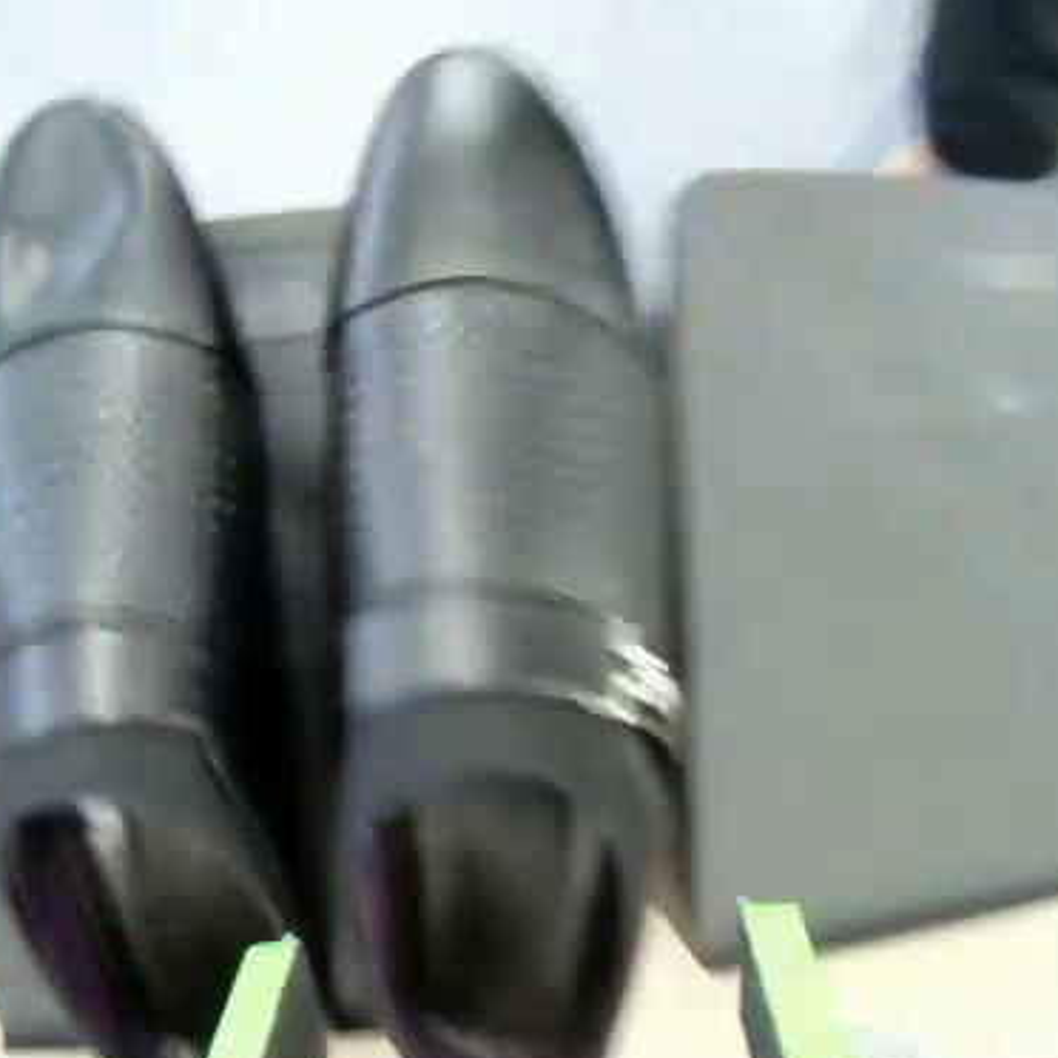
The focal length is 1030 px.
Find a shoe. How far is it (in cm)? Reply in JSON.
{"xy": [513, 698], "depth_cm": 20.4}
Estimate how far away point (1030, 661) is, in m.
0.317
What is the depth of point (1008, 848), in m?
0.335
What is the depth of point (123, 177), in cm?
22.1
